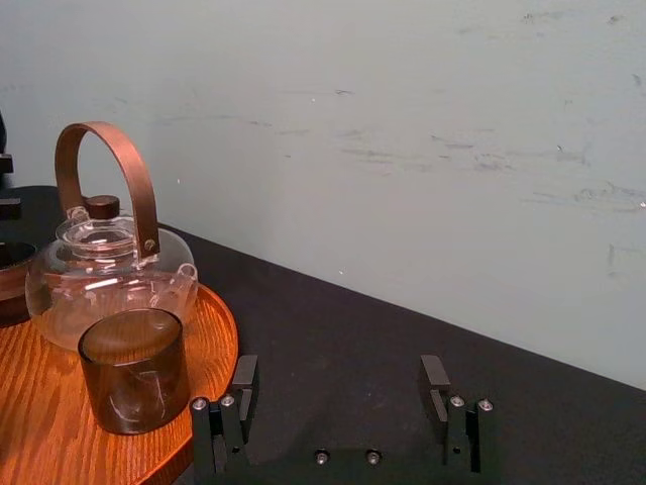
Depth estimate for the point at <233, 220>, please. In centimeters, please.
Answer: 57.4 centimetres
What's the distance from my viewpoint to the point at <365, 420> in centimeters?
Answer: 29.9 centimetres
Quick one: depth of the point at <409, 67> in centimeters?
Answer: 38.7 centimetres
